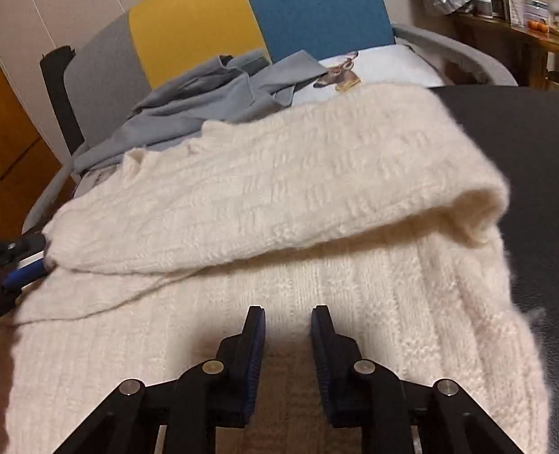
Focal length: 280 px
Depth of the point at (403, 122) from the viewer?
It's about 16.6 cm away.
Which is the far one, the point at (119, 370) or the point at (112, 274)?
That would be the point at (112, 274).
What's the distance to the point at (411, 138) from the camera position?
It's 15.3 cm away.
Give the 3D distance separating the point at (493, 359) and the point at (112, 274).
I get 24.8 cm.
